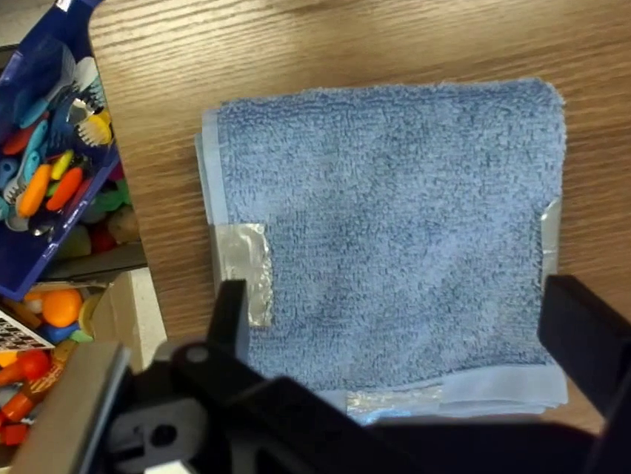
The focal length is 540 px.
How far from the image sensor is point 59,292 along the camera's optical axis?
771mm

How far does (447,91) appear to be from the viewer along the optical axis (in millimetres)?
237

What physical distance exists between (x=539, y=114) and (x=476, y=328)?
9.7 centimetres

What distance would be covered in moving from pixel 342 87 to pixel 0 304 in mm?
665

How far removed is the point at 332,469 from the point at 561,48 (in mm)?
248

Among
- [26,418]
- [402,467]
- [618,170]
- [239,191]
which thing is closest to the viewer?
[402,467]

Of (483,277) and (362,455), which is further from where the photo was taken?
(483,277)

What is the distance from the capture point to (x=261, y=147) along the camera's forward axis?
227 millimetres

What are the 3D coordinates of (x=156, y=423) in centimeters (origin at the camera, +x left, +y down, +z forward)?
(3.2, 3.7, 10.9)

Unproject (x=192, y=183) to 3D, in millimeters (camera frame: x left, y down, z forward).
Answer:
(58, -25, 256)

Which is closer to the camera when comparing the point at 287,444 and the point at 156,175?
the point at 287,444

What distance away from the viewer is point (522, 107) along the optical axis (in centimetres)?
23.2

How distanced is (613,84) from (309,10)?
0.15m

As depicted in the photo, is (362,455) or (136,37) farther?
(136,37)

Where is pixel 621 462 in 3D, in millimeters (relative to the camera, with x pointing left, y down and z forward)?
(-43, 31, 77)

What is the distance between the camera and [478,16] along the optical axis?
0.836ft

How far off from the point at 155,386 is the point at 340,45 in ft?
0.62

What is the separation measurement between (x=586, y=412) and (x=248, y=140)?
0.23 metres

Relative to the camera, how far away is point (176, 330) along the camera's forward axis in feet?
0.87

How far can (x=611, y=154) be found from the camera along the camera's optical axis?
27.1cm

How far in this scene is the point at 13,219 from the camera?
0.68m

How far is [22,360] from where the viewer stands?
83.6cm

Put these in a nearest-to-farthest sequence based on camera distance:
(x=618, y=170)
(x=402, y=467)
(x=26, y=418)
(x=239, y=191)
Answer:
(x=402, y=467)
(x=239, y=191)
(x=618, y=170)
(x=26, y=418)
